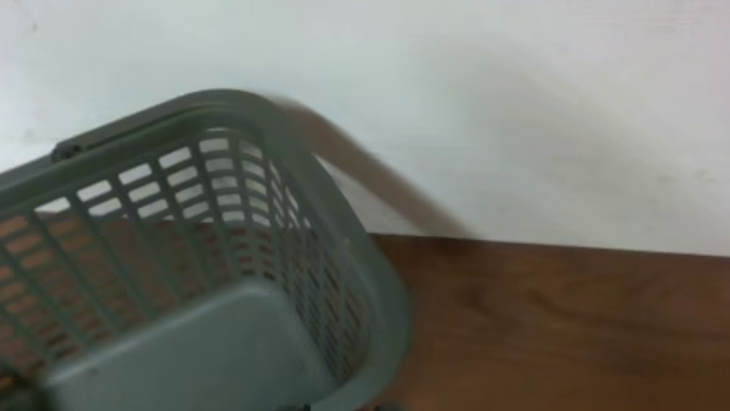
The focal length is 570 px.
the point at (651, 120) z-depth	552 millimetres
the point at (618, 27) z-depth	483 millimetres
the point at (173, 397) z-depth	575 millimetres
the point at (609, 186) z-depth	626 millimetres
